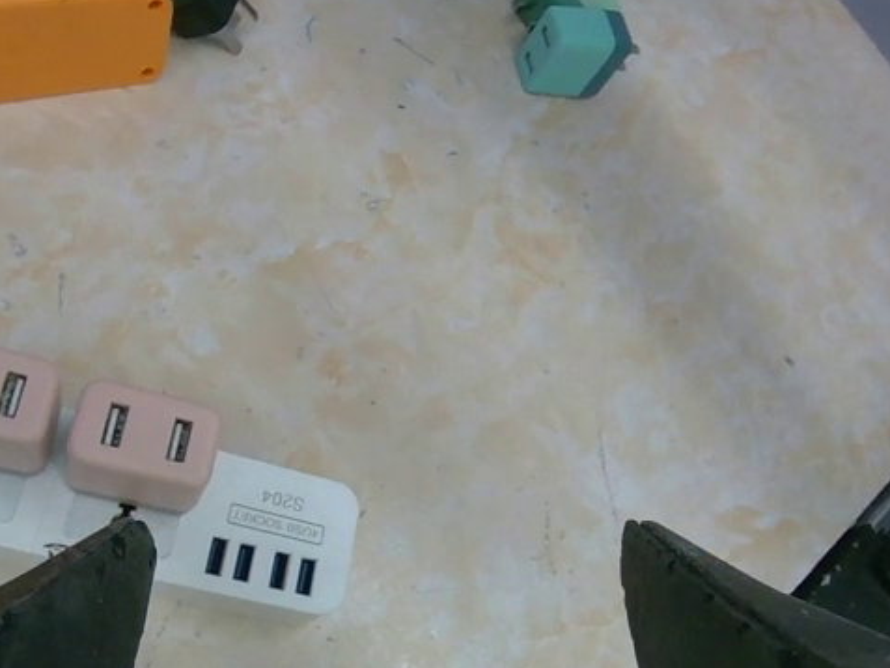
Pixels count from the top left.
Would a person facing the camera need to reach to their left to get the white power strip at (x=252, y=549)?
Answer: no
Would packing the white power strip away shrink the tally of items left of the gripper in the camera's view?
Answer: yes
